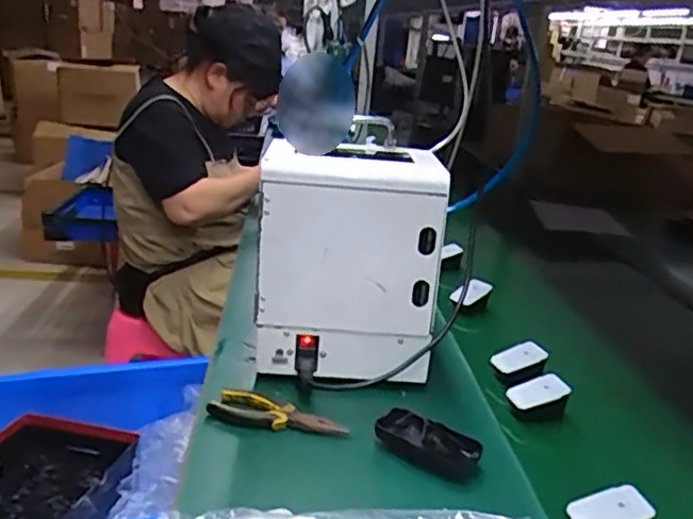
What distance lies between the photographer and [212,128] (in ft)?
5.205

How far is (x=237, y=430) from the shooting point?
735mm

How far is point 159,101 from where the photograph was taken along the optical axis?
1.458 meters

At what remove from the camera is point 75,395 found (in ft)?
3.478

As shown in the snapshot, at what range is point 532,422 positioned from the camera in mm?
823

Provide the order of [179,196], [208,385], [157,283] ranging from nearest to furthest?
[208,385] → [179,196] → [157,283]

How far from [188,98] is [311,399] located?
1.015 metres

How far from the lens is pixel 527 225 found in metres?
1.873

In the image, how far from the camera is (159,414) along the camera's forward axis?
3.509 feet

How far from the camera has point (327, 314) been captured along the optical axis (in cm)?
82.1

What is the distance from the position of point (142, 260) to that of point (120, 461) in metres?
0.673

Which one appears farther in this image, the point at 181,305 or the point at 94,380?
the point at 181,305

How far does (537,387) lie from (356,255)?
27.5cm

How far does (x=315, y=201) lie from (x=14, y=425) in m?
0.597

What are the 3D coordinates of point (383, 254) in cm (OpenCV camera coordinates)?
(4.4, -0.6, 79.5)

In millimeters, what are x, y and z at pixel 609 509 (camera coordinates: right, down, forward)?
(242, 231, 622)

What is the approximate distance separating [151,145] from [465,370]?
871mm

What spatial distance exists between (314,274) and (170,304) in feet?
2.702

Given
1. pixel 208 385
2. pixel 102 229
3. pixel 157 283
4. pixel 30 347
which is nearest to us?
pixel 208 385

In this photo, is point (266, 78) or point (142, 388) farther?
point (266, 78)

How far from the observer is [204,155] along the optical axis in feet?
4.881

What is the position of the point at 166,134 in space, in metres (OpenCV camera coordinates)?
(-0.384, -0.267, 1.442)

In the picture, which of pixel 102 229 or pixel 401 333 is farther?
pixel 102 229
